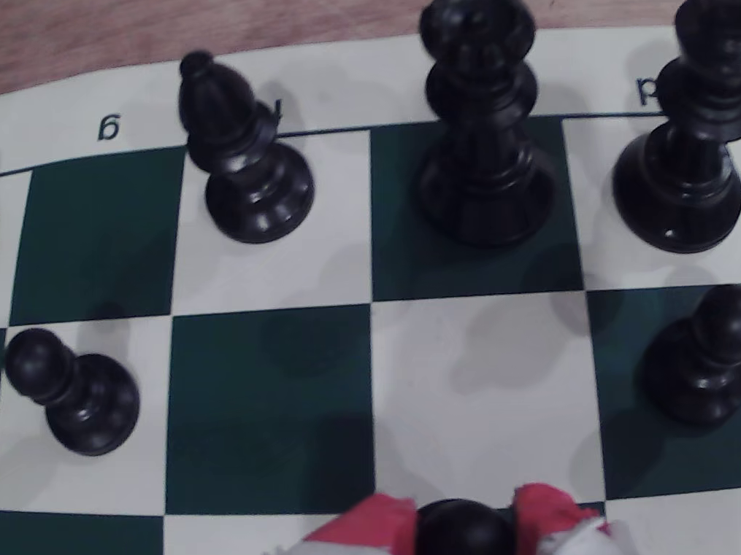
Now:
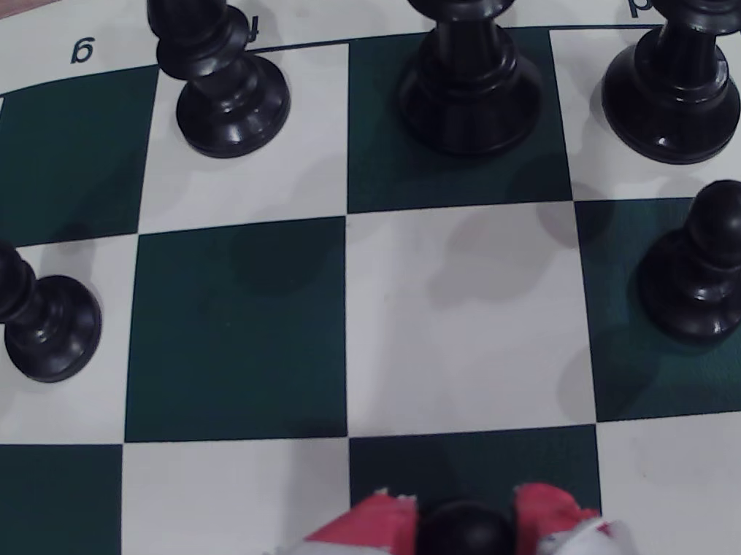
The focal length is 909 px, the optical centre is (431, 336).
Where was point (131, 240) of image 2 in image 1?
[165, 321]
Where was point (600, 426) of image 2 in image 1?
[608, 503]
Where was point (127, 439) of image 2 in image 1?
[168, 511]
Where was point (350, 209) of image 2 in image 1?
[375, 297]
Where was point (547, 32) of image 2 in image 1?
[560, 121]
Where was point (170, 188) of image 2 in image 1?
[201, 271]
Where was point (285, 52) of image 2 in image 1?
[308, 137]
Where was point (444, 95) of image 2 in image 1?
[465, 190]
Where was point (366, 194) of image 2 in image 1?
[390, 282]
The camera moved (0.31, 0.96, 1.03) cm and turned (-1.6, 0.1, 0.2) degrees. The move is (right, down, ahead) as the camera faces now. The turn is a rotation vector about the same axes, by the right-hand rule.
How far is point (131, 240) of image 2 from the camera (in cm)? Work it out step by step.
Same point in image 1: (165, 321)
Lens distortion: too large to triangulate
Depth ≈ 14.8 cm
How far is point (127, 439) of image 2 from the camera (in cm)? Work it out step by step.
Same point in image 1: (168, 511)
Lens distortion: too large to triangulate
Depth ≈ 13.6 cm
